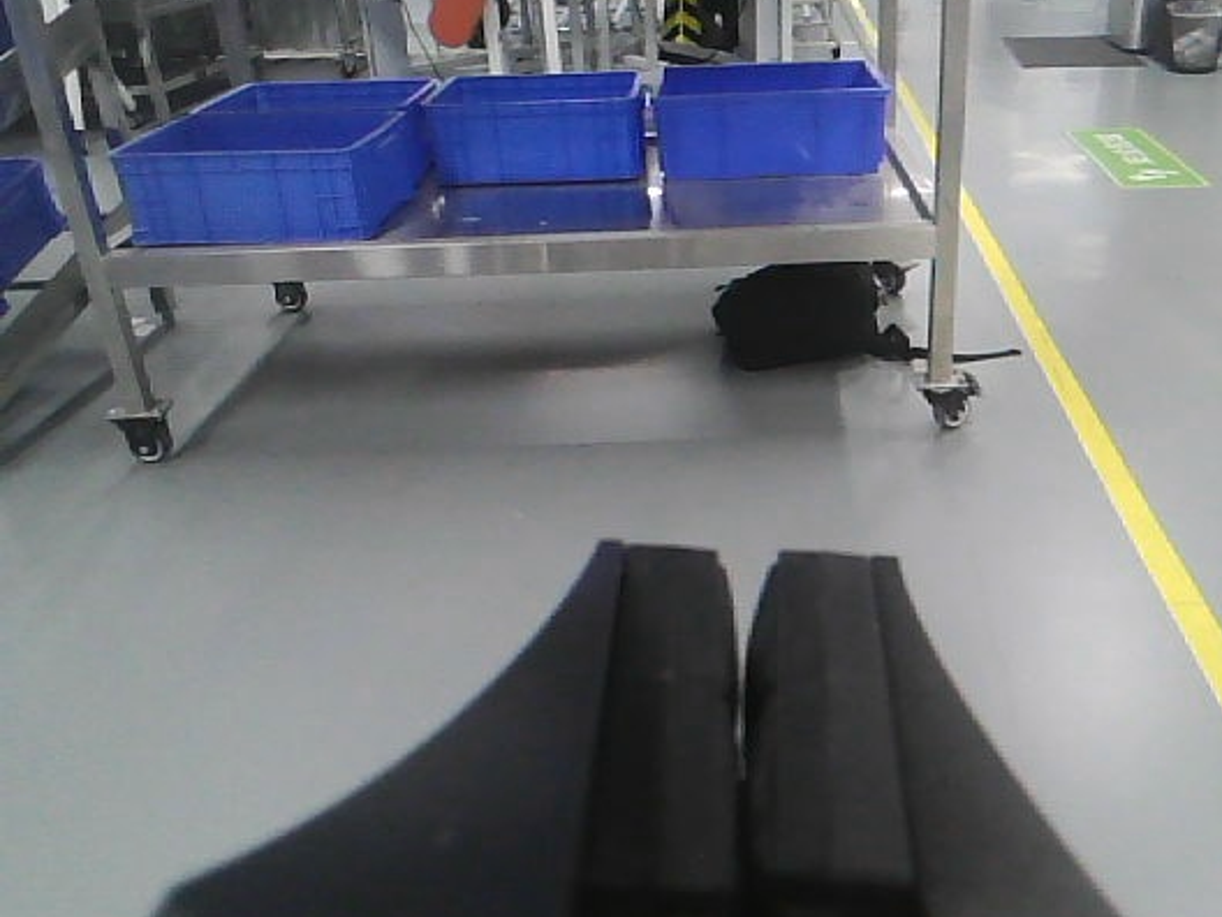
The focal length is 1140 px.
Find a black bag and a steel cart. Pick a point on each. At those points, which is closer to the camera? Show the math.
Black bag: at (799, 311), depth ≈ 223.2 cm
Steel cart: at (533, 255), depth ≈ 186.9 cm
Depths: 186.9 < 223.2
Closer: steel cart
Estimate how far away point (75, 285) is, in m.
2.257
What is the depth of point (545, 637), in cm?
9.9
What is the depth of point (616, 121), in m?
2.162
